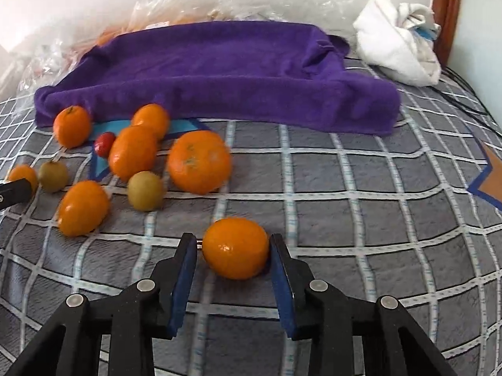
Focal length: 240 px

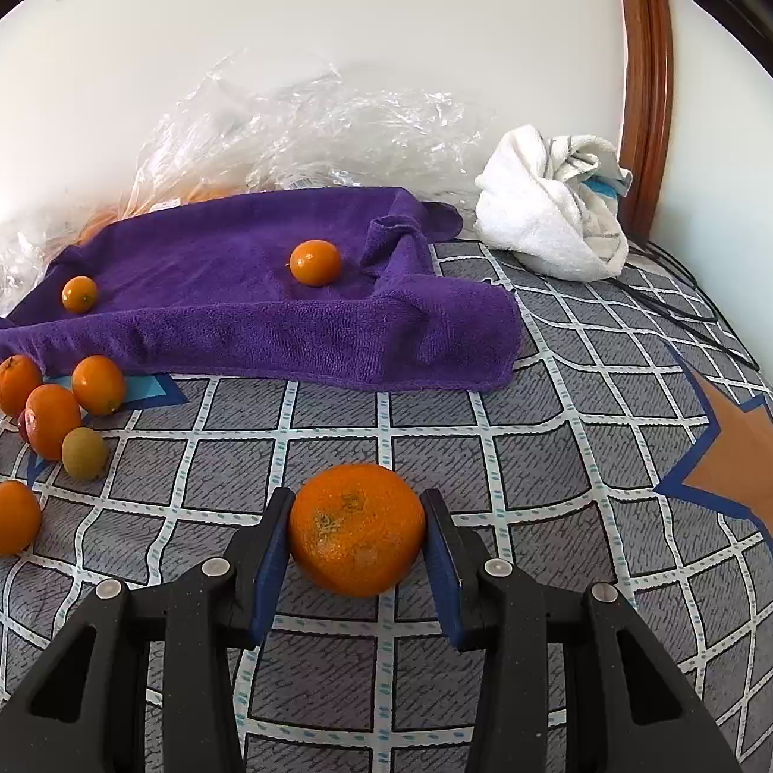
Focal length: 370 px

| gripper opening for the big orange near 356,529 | 3.8 cm |
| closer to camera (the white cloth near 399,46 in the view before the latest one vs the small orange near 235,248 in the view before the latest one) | the small orange |
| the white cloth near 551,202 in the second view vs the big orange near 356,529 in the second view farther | the white cloth |
